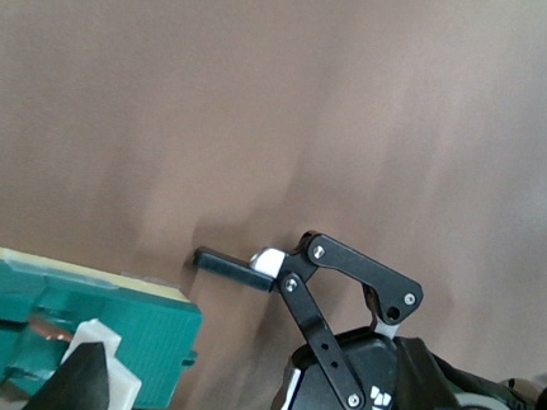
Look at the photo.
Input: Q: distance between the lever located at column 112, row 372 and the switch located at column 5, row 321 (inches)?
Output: 1.5
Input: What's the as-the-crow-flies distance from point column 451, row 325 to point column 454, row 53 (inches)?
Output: 7.8
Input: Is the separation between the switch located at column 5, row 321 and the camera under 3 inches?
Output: no
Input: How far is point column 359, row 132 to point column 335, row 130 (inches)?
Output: 0.7
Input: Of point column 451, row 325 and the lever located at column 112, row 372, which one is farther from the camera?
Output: point column 451, row 325
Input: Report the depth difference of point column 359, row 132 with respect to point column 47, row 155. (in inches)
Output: 3.3
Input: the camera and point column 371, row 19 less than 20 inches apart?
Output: yes
